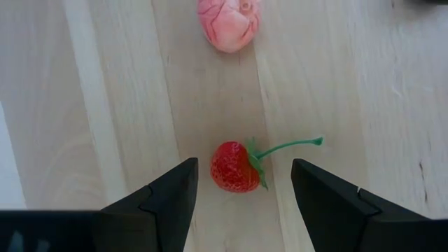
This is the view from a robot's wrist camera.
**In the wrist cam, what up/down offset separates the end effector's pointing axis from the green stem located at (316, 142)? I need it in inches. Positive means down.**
-0.5

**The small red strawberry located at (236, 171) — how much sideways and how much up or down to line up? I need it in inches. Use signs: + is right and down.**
-0.2, 0.1

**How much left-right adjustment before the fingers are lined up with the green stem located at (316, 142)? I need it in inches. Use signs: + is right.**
1.3

